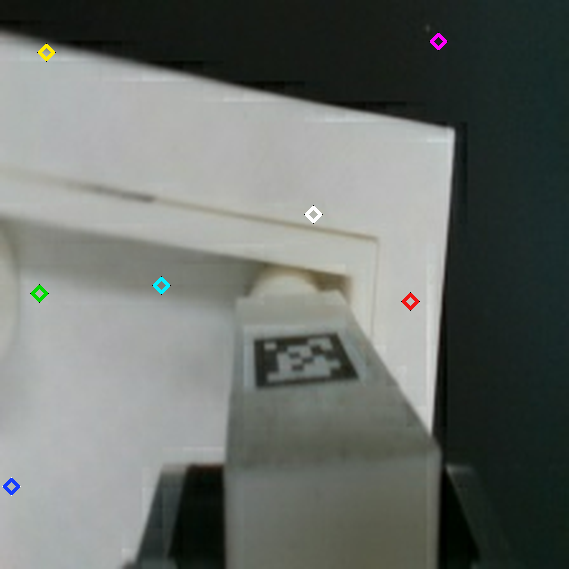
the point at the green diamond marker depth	14.6 cm
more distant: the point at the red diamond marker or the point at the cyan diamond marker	the point at the cyan diamond marker
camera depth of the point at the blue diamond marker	15.3 cm
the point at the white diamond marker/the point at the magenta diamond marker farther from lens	the point at the magenta diamond marker
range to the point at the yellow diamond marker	11.3 cm
